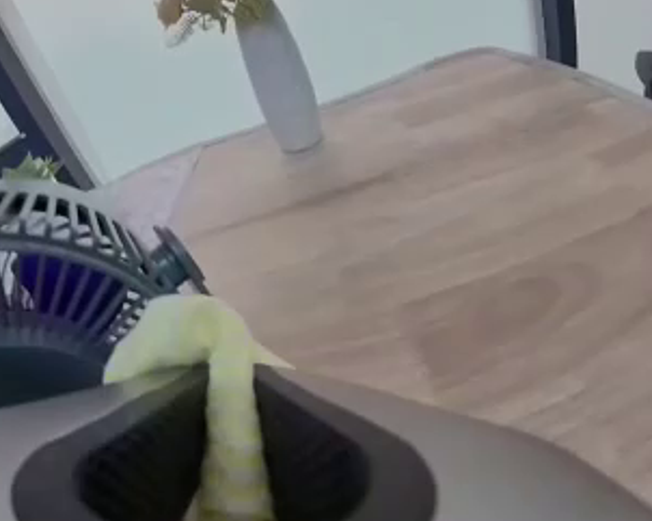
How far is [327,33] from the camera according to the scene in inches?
31.20

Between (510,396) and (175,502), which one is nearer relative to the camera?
(175,502)

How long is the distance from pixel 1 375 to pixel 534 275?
10.97 inches

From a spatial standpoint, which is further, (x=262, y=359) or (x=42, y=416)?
(x=262, y=359)

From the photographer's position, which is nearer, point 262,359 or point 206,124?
point 262,359

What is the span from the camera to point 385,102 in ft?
1.55

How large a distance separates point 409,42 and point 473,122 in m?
0.67

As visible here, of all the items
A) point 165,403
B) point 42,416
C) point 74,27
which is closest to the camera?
point 42,416

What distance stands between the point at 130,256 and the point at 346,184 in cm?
27.0

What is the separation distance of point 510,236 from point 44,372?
28.3cm

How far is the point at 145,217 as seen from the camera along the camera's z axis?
1.328 feet

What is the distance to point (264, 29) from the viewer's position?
0.32m

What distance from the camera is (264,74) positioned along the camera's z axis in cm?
35.1

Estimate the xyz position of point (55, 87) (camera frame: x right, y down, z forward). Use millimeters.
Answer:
(-871, -560, 727)

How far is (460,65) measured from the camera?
51.2cm

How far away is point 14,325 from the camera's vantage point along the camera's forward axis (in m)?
0.07

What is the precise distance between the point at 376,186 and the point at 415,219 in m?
0.07

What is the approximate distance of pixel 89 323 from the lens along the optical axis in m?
0.09

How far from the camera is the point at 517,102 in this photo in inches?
14.63

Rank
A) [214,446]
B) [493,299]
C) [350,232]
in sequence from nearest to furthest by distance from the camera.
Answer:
1. [214,446]
2. [493,299]
3. [350,232]

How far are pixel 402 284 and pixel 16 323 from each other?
218 mm

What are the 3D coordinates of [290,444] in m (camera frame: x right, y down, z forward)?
(-0.008, 0.053, 0.091)

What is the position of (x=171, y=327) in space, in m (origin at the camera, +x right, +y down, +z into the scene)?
(-0.048, 0.023, 0.097)
